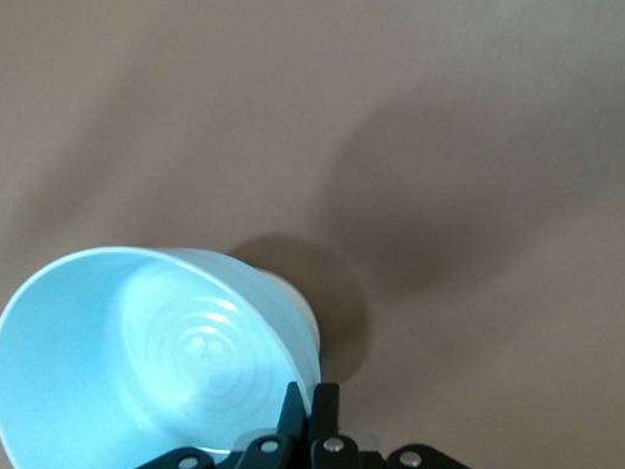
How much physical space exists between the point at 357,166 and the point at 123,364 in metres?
0.166

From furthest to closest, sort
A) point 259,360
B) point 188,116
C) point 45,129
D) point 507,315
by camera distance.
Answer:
1. point 45,129
2. point 188,116
3. point 507,315
4. point 259,360

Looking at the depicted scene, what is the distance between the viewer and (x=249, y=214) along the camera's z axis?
31.0 cm

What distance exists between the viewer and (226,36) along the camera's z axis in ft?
0.939

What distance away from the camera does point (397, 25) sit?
0.845 feet

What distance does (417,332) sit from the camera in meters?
0.298

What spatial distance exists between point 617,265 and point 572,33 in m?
0.130

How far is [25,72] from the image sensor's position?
32.8 centimetres

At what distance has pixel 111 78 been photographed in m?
0.312

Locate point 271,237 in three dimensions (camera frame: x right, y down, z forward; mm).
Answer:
(-27, 2, 310)

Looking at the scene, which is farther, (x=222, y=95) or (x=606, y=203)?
(x=222, y=95)

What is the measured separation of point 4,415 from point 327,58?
22.8 cm

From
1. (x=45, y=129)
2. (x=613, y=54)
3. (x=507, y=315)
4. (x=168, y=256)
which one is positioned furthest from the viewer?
(x=45, y=129)

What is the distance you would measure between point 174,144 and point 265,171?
0.064 m

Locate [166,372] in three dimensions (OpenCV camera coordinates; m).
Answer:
(-0.062, 0.059, 0.203)

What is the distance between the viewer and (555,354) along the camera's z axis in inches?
10.85

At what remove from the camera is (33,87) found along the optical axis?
0.329m

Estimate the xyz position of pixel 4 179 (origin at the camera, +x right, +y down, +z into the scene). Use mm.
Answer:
(-226, -40, 356)

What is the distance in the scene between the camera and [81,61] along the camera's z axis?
31.5cm

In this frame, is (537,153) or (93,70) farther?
(93,70)

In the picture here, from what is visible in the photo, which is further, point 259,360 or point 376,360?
point 376,360

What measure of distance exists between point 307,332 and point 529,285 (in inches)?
6.19

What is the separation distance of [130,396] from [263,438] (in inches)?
4.13
